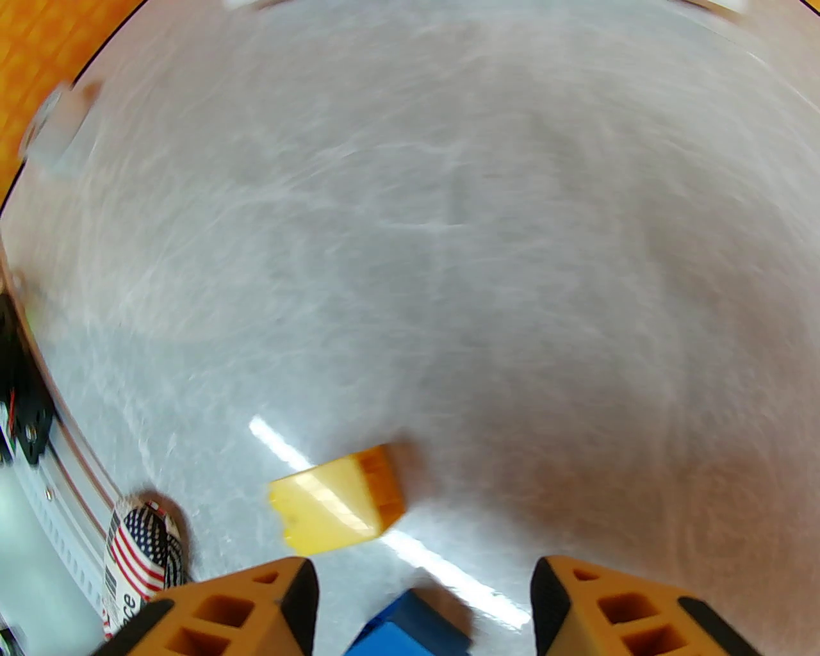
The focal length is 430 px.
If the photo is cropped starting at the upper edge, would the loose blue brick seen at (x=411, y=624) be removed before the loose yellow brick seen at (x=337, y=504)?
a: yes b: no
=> b
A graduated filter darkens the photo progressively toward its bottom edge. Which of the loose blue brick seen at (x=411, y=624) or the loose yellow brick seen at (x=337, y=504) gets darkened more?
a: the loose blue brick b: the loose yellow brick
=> a
